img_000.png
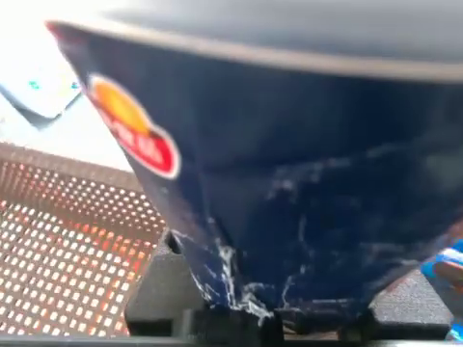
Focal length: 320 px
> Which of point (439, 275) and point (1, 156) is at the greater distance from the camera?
Point (439, 275)
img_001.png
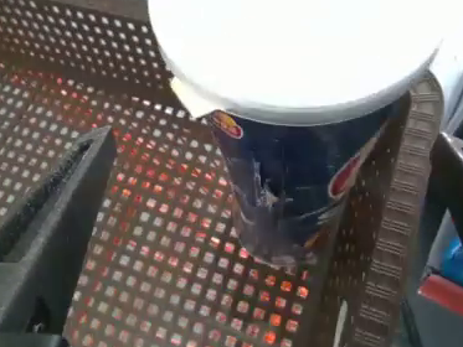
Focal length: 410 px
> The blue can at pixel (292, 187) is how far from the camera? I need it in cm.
About 12.3 centimetres
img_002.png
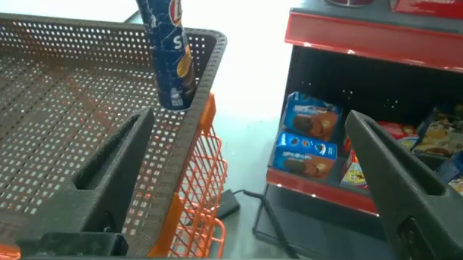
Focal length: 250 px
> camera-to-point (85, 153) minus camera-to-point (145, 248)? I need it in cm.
About 16.8 centimetres
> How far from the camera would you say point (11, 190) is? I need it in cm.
About 31.3 centimetres
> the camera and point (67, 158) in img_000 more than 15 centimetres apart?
Yep
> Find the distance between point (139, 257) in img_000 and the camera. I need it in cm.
About 33.0 centimetres
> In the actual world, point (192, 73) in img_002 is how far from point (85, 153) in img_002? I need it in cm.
About 19.2 centimetres
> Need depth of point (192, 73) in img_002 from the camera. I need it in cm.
About 35.7 centimetres
